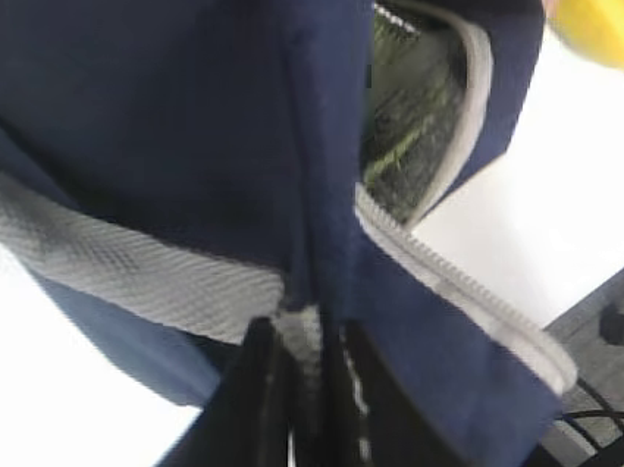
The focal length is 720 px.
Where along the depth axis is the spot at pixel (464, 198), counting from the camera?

~35.3cm

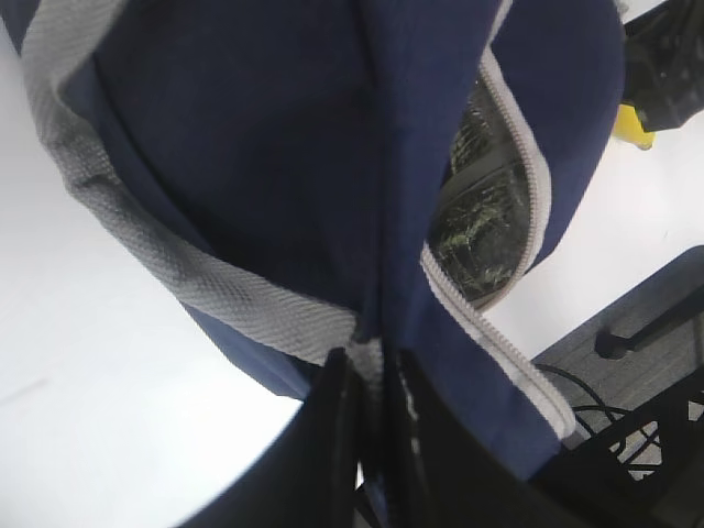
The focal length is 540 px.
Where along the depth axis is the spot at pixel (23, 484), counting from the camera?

~26.1cm

